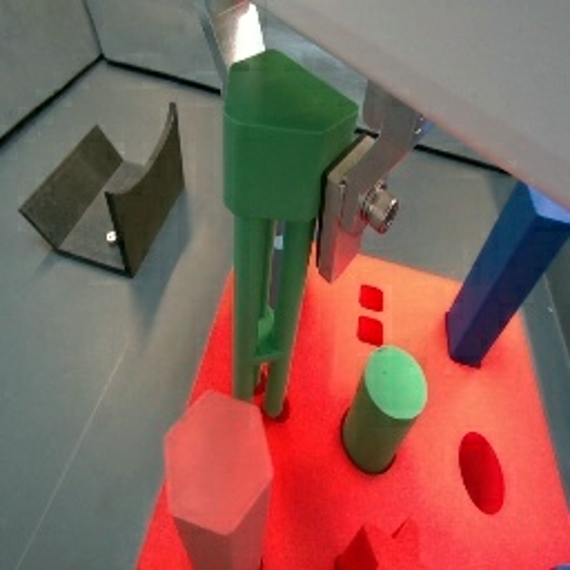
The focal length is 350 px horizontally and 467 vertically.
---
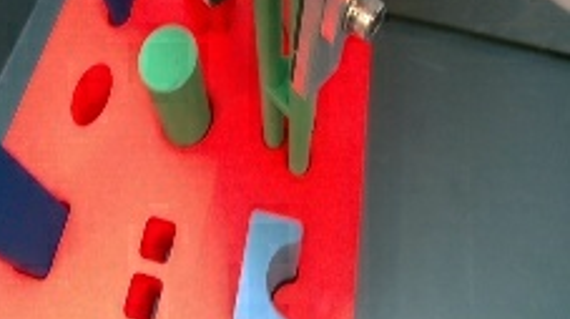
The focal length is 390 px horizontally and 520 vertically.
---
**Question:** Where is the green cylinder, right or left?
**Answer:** Left.

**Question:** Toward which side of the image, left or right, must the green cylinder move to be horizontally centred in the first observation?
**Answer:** Left.

